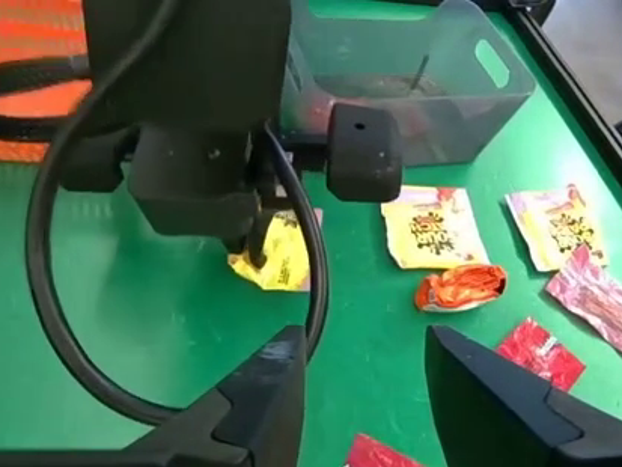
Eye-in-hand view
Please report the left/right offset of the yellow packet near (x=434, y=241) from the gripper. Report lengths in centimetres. Looks like 7 cm right.
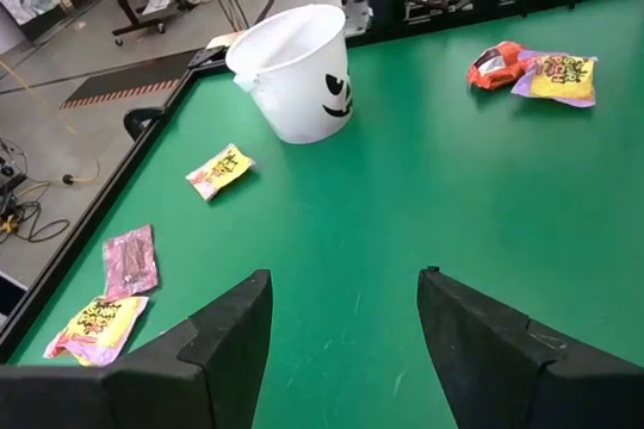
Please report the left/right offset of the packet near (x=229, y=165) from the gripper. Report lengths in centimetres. Looks like 12 cm left.
